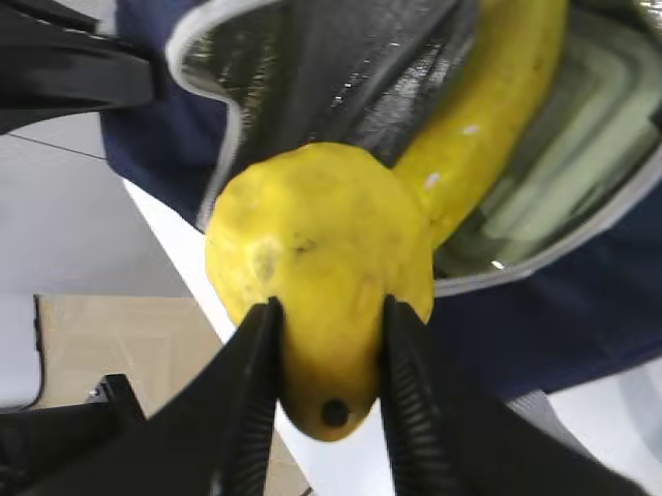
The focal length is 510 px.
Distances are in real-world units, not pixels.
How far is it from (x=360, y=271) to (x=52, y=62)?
0.447 feet

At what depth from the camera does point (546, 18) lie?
22.2cm

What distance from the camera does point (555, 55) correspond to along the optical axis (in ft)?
0.746

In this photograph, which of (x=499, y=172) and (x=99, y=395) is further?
(x=99, y=395)

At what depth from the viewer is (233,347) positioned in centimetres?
9.4

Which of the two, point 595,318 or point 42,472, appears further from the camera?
point 42,472

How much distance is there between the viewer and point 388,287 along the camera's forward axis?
120mm

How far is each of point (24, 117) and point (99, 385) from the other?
44.0cm

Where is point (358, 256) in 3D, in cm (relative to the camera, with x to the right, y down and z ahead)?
(0.6, 0.6, 11.5)

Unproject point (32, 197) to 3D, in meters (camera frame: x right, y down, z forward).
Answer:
(-0.663, -0.069, 1.129)

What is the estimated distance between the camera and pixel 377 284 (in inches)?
4.48

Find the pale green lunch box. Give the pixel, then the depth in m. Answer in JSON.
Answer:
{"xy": [579, 134], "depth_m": 0.226}

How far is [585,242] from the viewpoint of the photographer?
8.35 inches

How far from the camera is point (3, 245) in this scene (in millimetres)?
1223

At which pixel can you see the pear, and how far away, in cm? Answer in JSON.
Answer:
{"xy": [322, 239], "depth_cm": 11.5}

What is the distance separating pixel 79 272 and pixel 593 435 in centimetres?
142.7

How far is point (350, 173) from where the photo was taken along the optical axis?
0.426ft

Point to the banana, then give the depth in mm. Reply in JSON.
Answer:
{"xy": [497, 115], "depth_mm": 226}

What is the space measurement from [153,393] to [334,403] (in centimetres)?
180.1

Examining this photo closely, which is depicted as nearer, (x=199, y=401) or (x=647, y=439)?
(x=199, y=401)
